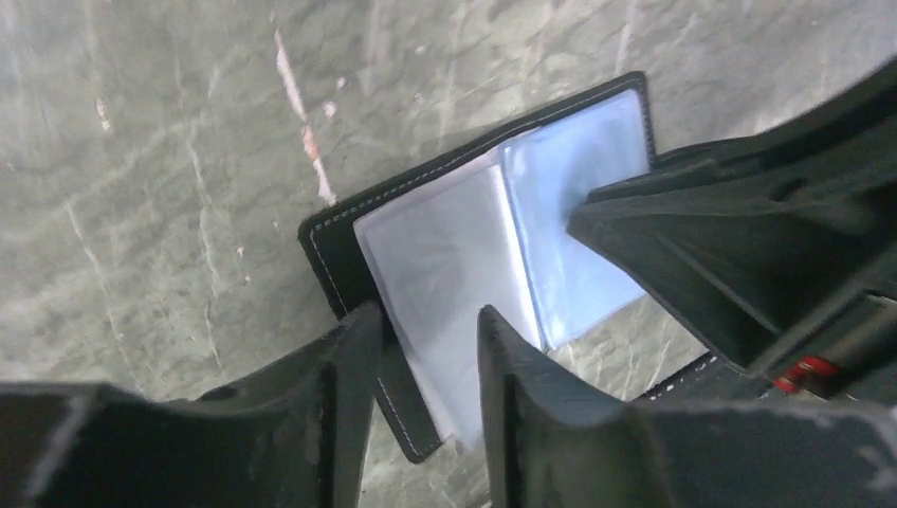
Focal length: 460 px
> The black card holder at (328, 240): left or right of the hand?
The answer is left.
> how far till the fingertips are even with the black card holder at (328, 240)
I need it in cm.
About 1.9 centimeters, forward only.
